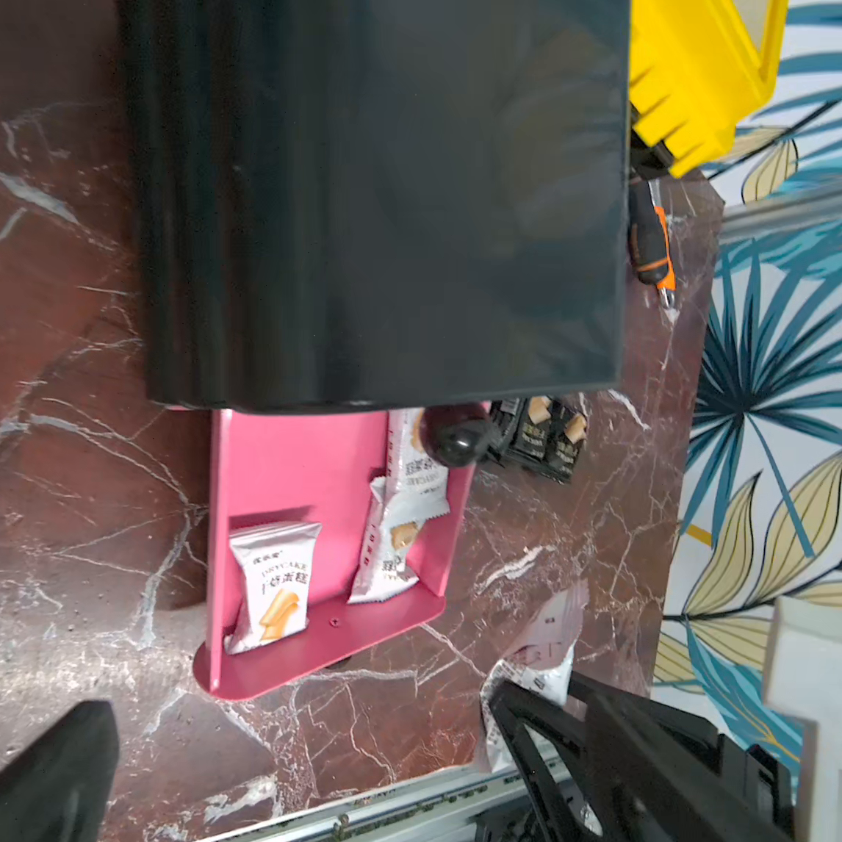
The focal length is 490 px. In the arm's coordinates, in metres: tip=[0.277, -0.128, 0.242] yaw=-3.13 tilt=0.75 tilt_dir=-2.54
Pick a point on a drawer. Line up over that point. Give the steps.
Drawer: pixel (293, 475)
Spot straight below the gripper: (97, 510)
Error right in the image ~ 0.090 m
Error up in the image ~ 0.017 m
Image right, in the arm's axes = (cos(yaw), sin(yaw)) = (cos(-3.13), sin(-3.13)) = (-1.000, -0.012)
Image up, in the arm's axes = (-sin(yaw), cos(yaw)) = (0.012, -1.000)
Move = error right * image right + error up * image up = 0.090 * (-1.000, -0.012) + 0.017 * (0.012, -1.000) = (-0.090, -0.018) m
New position = tip + move = (0.277, -0.128) + (-0.090, -0.018) = (0.187, -0.146) m
Length of the move = sqrt((-0.090)**2 + (-0.018)**2) = 0.092 m
Lined up to begin with (within 0.02 m)? 0.092 >= 0.02, so no
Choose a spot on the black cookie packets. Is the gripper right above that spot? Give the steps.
Black cookie packets: pixel (543, 439)
Spot straight below the gripper: (97, 510)
Error right in the image ~ 0.387 m
Error up in the image ~ 0.021 m
Image right, in the arm's axes = (cos(yaw), sin(yaw)) = (cos(-3.13), sin(-3.13)) = (-1.000, -0.012)
Image up, in the arm's axes = (-sin(yaw), cos(yaw)) = (0.012, -1.000)
Move = error right * image right + error up * image up = 0.387 * (-1.000, -0.012) + 0.021 * (0.012, -1.000) = (-0.387, -0.026) m
New position = tip + move = (0.277, -0.128) + (-0.387, -0.026) = (-0.110, -0.154) m
Length of the move = sqrt((-0.387)**2 + (-0.026)**2) = 0.388 m
Lined up (within 0.02 m)? 0.388 >= 0.02, so no
